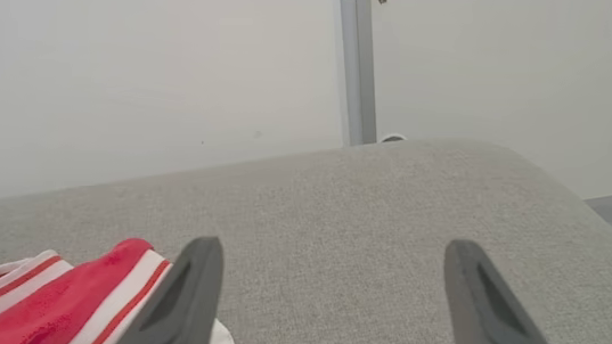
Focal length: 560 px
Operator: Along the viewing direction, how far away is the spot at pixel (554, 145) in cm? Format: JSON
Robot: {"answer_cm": 82.6}
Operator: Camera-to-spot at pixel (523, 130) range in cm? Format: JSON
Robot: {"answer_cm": 80.5}
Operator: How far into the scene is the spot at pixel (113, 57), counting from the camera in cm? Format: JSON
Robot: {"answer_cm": 61.0}
